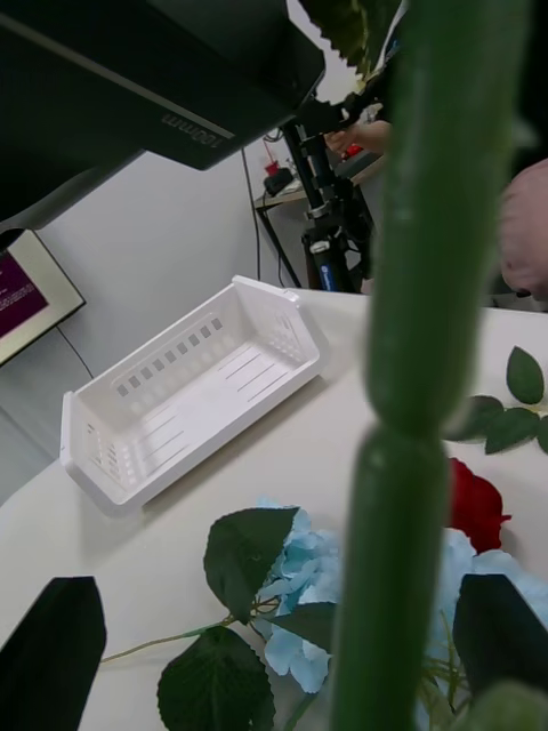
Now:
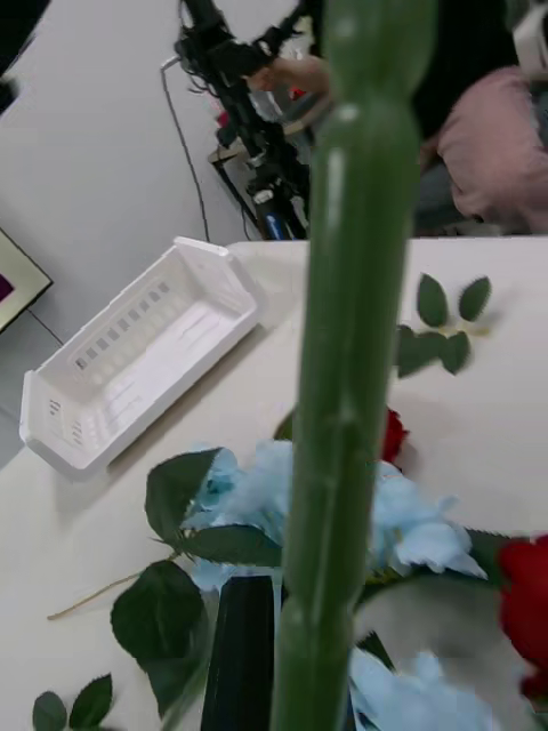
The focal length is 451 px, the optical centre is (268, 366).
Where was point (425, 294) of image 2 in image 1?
[516, 367]
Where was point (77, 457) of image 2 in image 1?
[113, 490]
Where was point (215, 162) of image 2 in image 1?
[259, 208]
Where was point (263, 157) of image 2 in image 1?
[324, 208]
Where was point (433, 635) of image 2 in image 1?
out of view
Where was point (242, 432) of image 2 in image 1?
[301, 488]
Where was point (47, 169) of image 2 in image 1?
[99, 195]
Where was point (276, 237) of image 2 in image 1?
[328, 287]
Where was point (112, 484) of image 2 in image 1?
[147, 525]
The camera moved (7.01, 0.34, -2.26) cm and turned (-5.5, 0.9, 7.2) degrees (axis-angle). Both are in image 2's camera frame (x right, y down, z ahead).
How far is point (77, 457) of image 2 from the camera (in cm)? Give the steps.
Match in image 1: (113, 490)
Lens distortion: small
Corrected for the turn = (113, 490) rotated by (5.5, -0.9, -7.2) degrees = (123, 463)
Parallax in x = 123 − 77 = 46 px
Pixels from centre = 123 − 268 = -145 px
Depth = (focal length × move right − pixels from centre × move ahead) / parallax = (451 × 7.01 − (-145) × (-2.26)) / 46 = (3161.51 − 327.7) / 46 = 2833.81 / 46 = 61.6 cm
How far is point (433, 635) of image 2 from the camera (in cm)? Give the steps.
Match in image 1: out of view, so can't triangulate
Estimated depth ≈ 27.0 cm
